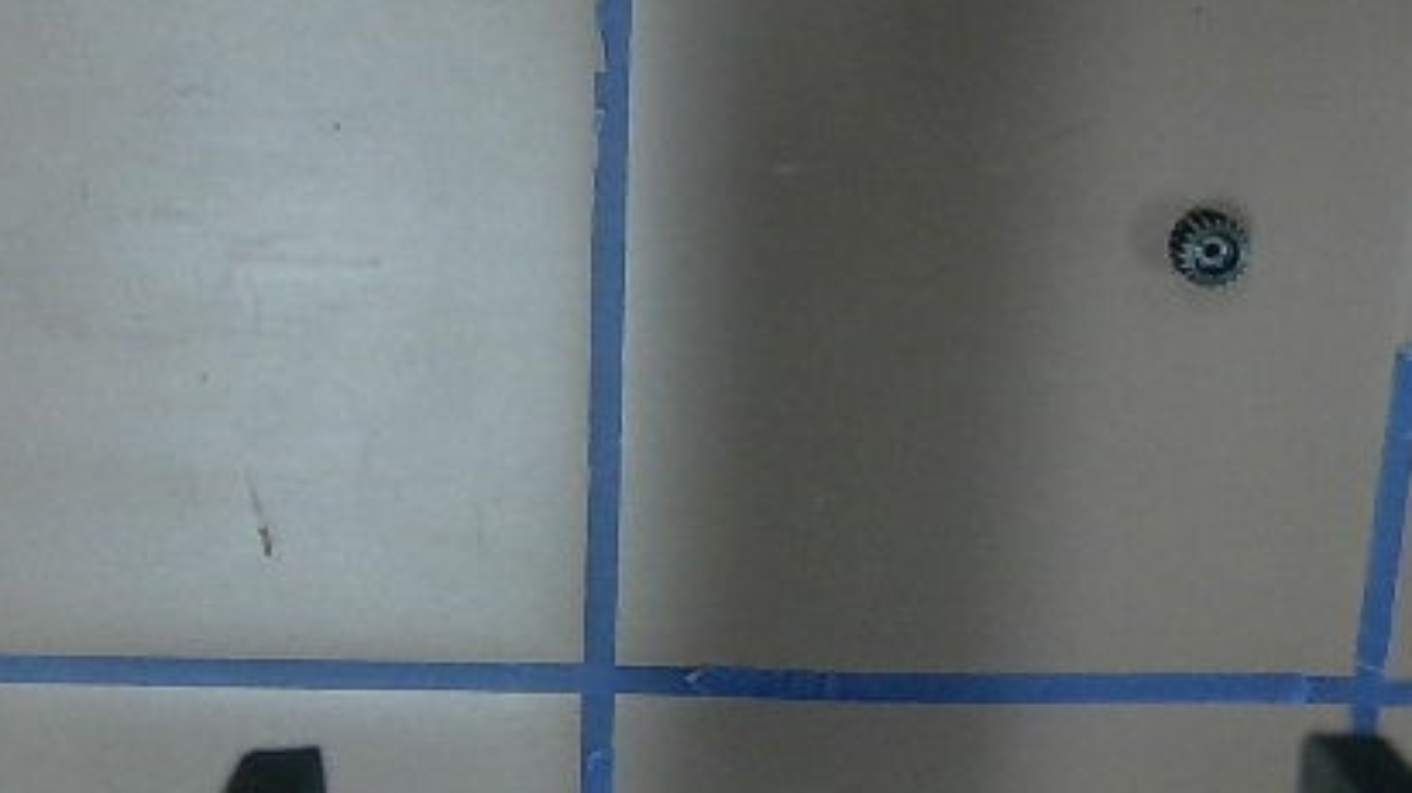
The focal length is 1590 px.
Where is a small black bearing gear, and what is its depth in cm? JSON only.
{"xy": [1207, 245], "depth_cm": 46.2}
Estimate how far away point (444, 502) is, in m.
0.48
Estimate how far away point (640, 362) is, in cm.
47.0
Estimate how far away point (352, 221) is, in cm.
45.9
